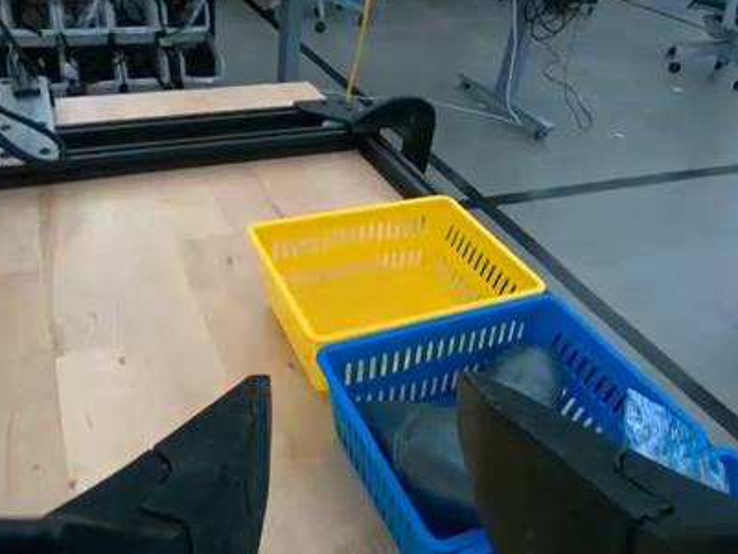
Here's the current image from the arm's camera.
Q: Work out whether the spot at (21, 339) or the spot at (711, 155) is the more distant one.
A: spot at (711, 155)
Q: the spot at (716, 249) vs the spot at (426, 254), which is further away
A: spot at (716, 249)
Q: Along the viewing direction, how far away is the spot at (157, 516) (mm)?
A: 55
Q: how about the spot at (295, 56), is it farther than 1000 millimetres from the camera
Return a boolean.
A: true
